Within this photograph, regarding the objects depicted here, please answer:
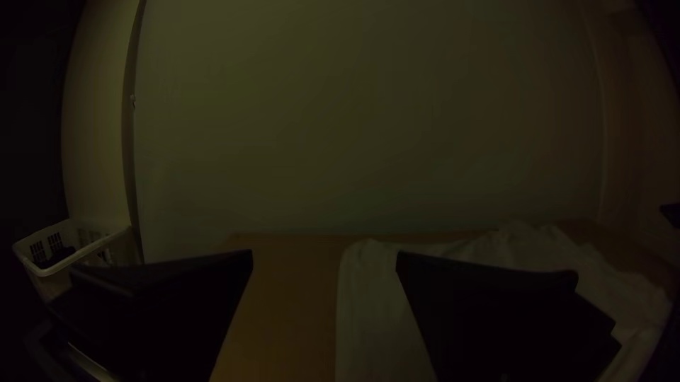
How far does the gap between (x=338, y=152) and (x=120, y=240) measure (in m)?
0.713

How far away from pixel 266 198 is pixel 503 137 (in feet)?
2.139

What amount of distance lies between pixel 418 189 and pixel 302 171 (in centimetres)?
28.2

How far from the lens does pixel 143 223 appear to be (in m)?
0.606

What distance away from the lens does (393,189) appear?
0.567 metres

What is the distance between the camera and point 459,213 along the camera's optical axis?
1.886ft

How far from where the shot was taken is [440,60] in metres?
0.487

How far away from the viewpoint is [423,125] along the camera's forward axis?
530mm

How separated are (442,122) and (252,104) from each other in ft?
1.483

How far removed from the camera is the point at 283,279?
1.188 ft

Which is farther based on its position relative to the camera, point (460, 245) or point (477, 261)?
point (460, 245)

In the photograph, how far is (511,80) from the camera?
48.6 cm

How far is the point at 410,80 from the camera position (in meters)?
0.505

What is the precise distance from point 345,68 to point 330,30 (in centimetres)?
10.5

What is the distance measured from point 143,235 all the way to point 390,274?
0.727m

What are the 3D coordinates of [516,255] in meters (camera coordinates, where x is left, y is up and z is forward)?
(-0.380, -0.123, 0.365)

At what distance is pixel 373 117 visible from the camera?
52.8 cm

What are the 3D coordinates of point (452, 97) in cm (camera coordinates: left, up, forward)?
(-31.3, 23.8, 51.0)

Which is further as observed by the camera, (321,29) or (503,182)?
(503,182)

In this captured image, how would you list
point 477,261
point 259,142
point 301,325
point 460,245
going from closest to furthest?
1. point 301,325
2. point 477,261
3. point 460,245
4. point 259,142

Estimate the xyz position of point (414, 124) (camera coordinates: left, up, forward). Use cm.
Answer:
(-20.8, 16.1, 53.0)

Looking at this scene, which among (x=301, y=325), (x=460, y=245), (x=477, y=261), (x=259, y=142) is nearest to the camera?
(x=301, y=325)

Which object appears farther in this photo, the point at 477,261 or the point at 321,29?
the point at 321,29
